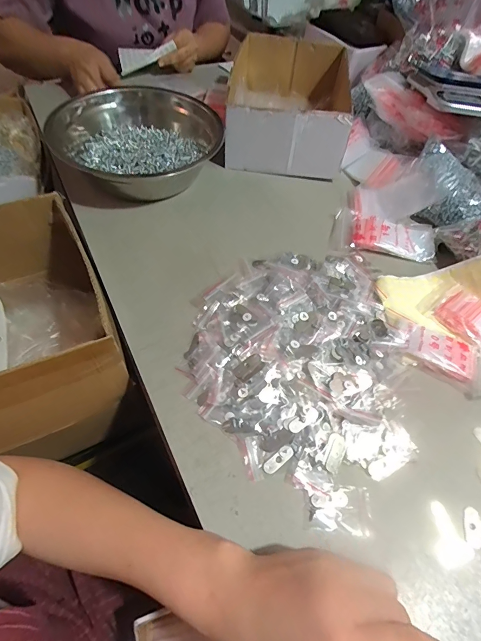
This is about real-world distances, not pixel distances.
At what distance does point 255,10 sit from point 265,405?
1.14m

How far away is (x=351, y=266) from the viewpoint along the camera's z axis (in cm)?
48.2

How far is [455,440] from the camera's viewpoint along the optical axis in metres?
0.37

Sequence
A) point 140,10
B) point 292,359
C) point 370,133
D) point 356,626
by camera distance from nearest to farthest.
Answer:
point 356,626 → point 292,359 → point 370,133 → point 140,10

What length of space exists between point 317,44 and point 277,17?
1.426 ft

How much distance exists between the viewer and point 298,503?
1.066 ft

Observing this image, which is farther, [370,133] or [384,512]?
[370,133]

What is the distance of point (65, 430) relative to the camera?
42.9 cm

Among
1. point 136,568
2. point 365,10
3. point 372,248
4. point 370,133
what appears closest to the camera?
point 136,568

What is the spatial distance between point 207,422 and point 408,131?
54.9 centimetres

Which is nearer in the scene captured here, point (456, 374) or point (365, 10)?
point (456, 374)

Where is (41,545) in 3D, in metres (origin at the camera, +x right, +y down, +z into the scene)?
(-0.161, 0.183, 0.293)

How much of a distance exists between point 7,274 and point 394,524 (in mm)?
573

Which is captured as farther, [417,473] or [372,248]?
[372,248]

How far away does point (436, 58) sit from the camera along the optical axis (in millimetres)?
617

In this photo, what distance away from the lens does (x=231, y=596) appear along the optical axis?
24.9cm

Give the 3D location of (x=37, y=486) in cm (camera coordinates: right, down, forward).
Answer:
(-17.7, 14.5, 31.6)

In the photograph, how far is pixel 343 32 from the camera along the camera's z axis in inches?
31.99

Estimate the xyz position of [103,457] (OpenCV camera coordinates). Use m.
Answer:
(-0.227, 0.228, 0.600)

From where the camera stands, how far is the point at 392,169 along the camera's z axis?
1.830ft

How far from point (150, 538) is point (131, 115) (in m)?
0.57

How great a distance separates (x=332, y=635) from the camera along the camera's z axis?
0.694 feet

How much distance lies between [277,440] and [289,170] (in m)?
0.44
